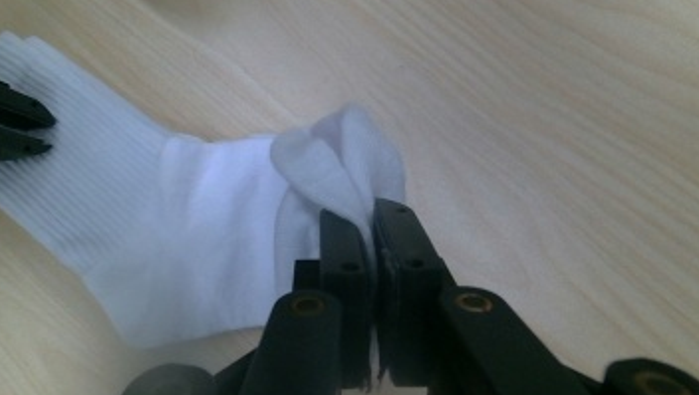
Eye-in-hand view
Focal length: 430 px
Length of the straight line joining the spot at pixel (652, 145) and the spot at pixel (8, 133) in centimetres?
27.9 cm
How much more remote from the camera is the spot at pixel (30, 44) than the spot at pixel (8, 133) in centimetres?
2.9 cm
In this photo, does the spot at pixel (177, 270) lie less than 50 cm from the point the shot was taken from?
yes
In three-dimensional space, how far apart are the spot at pixel (30, 44) and the spot at pixel (177, 270) in centimetres?
13.4 cm
Tell me the distance from the viewpoint to the spot at pixel (626, 92). In centimetres, please.
20.2 cm
